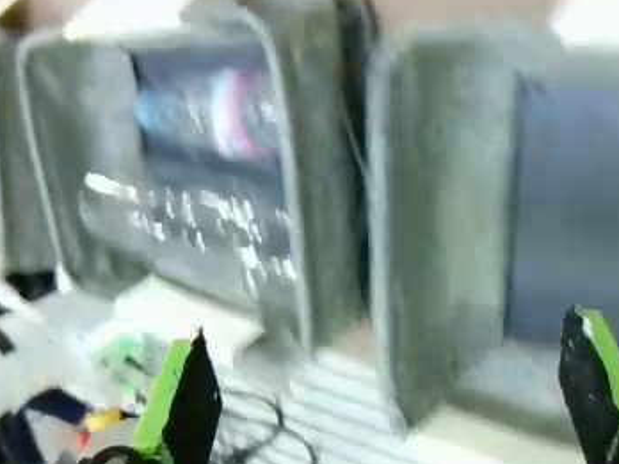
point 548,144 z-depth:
12.2 inches.
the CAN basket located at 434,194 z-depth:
11.9 inches.
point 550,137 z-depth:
12.1 inches.
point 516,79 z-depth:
12.0 inches.
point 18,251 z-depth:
22.1 inches.
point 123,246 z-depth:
20.6 inches.
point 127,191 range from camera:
19.9 inches.
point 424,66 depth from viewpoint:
10.3 inches.
